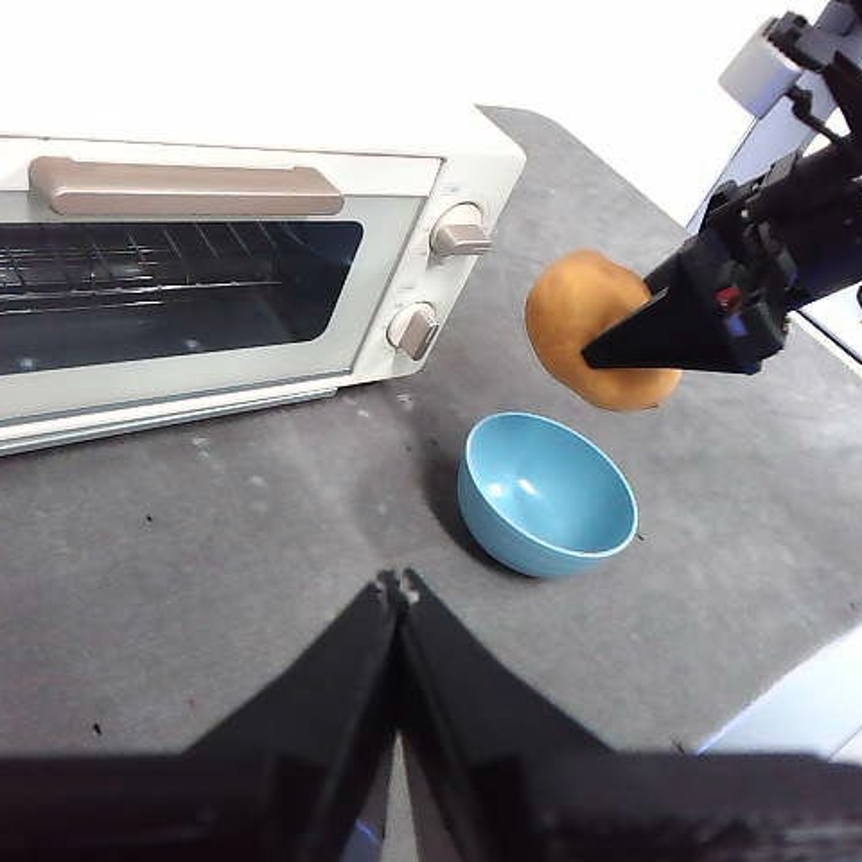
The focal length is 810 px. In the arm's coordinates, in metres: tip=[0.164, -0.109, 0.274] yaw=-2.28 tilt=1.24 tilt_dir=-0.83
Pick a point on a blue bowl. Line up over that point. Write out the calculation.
Blue bowl: at (548, 503)
Spot straight below the gripper: below the picture
Gap right in the picture ≈ 0.196 m
Gap up in the picture ≈ 0.315 m
Picture right, in the arm's axes = (cos(yaw), sin(yaw)) = (cos(-2.28), sin(-2.28)) = (-0.651, -0.759)
Picture up, in the arm's axes = (-sin(yaw), cos(yaw)) = (0.759, -0.651)
Move = gap right · picture right + gap up · picture up = 0.196 · (-0.651, -0.759) + 0.315 · (0.759, -0.651) = (0.111, -0.354) m
New position = tip + move = (0.164, -0.109) + (0.111, -0.354) = (0.275, -0.463) m
Distance to move = √(0.111² + (-0.354)²) = 0.371 m
Lined up to begin with (within 0.02 m)? 0.371 ≥ 0.02, so no
